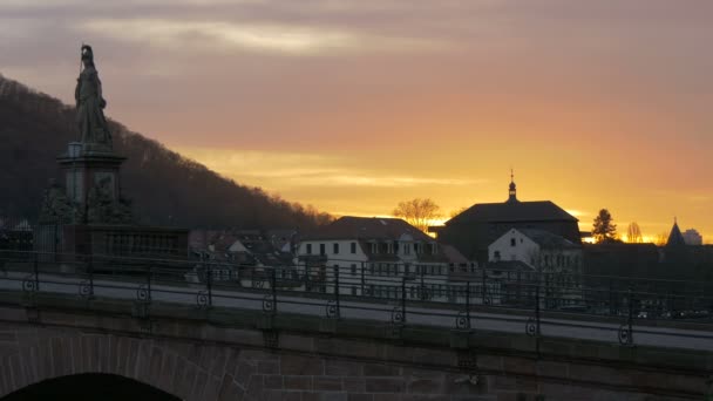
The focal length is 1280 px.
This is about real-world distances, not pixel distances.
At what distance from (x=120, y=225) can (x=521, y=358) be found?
15361 mm

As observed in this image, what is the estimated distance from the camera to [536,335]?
1576cm

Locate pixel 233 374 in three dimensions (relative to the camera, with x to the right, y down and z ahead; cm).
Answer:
(-174, 248, 1820)

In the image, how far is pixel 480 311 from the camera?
2208cm

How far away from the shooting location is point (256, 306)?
833 inches

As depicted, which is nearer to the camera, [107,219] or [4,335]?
[4,335]

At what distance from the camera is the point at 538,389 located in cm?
1595

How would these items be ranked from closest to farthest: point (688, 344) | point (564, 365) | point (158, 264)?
point (564, 365) < point (688, 344) < point (158, 264)

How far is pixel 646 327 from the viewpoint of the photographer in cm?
2094

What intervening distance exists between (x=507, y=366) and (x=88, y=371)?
23.0ft

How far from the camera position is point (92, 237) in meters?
28.9

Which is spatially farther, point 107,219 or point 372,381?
point 107,219

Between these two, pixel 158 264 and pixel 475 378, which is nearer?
pixel 475 378

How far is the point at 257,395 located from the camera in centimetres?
1786

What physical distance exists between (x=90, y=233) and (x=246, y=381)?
11.8 m

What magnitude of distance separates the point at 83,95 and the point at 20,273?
22.2 feet

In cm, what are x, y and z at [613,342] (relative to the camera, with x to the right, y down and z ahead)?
(310, 172, 1542)

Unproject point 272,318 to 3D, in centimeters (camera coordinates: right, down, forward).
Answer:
(-116, 163, 1773)

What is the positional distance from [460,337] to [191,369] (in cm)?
444

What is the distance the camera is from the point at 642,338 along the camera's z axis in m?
18.7

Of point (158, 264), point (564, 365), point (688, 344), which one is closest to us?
point (564, 365)

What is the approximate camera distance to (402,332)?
16719 millimetres

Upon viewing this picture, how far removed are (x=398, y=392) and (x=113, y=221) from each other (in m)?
15.6
